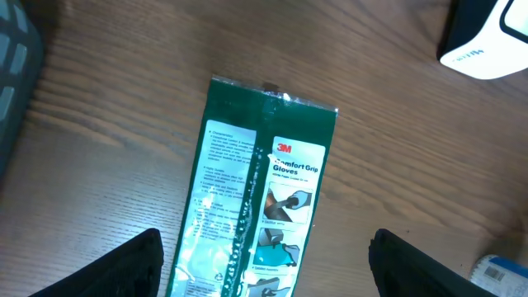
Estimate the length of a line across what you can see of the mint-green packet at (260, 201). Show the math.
Real size ~ 13.5 cm
Edges: (190, 186), (314, 213)
Apparent size = sqrt((314 - 190)**2 + (213 - 186)**2) = 127 px
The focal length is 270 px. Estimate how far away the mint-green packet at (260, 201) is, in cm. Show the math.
Distance = focal length * real size / apparent size = 270 * 13.5 / 127 = 28.7 cm
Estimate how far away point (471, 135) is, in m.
0.357
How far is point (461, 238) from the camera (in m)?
0.365
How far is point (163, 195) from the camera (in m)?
0.268
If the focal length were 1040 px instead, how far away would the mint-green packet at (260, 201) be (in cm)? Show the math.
Distance = focal length * real size / apparent size = 1040 * 13.5 / 127 = 110.6 cm
